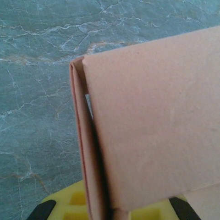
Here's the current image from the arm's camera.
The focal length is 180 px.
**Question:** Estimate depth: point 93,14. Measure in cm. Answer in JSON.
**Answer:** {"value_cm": 22.1}

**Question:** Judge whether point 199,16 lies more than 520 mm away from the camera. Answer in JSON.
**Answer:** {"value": false}

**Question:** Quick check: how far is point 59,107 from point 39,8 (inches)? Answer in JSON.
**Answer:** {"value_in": 4.3}

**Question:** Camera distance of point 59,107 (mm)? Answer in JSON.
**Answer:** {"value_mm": 171}

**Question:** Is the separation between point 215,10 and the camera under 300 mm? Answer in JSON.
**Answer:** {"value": false}

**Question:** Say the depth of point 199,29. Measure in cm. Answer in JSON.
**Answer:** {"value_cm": 32.6}

